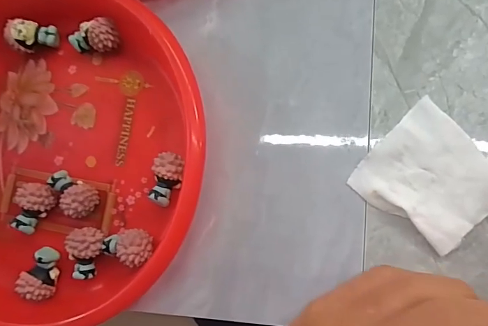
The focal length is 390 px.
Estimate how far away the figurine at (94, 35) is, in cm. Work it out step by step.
Edges: (68, 35), (119, 35)
Actual span ≈ 3.1 cm
Span in pixels = 119 - 68 = 51 px
Distance = focal length * actual span / span in pixels = 390 * 3.1 / 51 = 23.7 cm
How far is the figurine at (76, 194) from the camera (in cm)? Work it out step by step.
Edges: (47, 181), (95, 209)
Actual span ≈ 3.2 cm
Span in pixels = sqrt((95 - 47)^2 + (209 - 181)^2) = 56 px
Distance = focal length * actual span / span in pixels = 390 * 3.2 / 56 = 22.3 cm
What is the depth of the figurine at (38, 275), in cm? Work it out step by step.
Edges: (42, 247), (42, 300)
Actual span ≈ 3.1 cm
Span in pixels = 300 - 247 = 53 px
Distance = focal length * actual span / span in pixels = 390 * 3.1 / 53 = 22.8 cm
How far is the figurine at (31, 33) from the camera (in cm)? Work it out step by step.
Edges: (3, 31), (59, 43)
Actual span ≈ 3.5 cm
Span in pixels = sqrt((59 - 3)^2 + (43 - 31)^2) = 57 px
Distance = focal length * actual span / span in pixels = 390 * 3.5 / 57 = 23.9 cm
